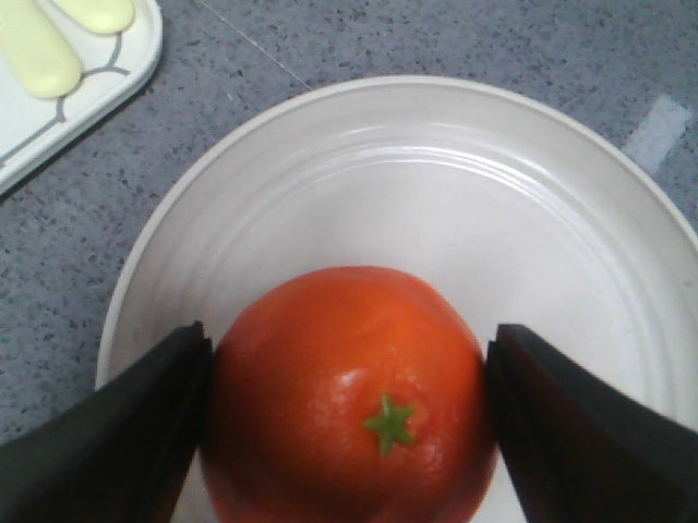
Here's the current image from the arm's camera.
What's the depth to point [387, 343]? About 10.1 cm
depth from camera for point [120, 129] About 20.3 cm
What's the distance from my viewpoint to point [414, 104]? About 19.5 cm
Estimate, in the real 3D scene, the distance from point [508, 147] to point [45, 486]. About 18.0 cm
What's the distance to point [418, 384] from the camera position? About 9.8 cm
How far does point [414, 104] sit from point [418, 384]? About 12.3 cm
Let me check the distance from point [120, 129] to point [303, 279]. About 12.4 cm
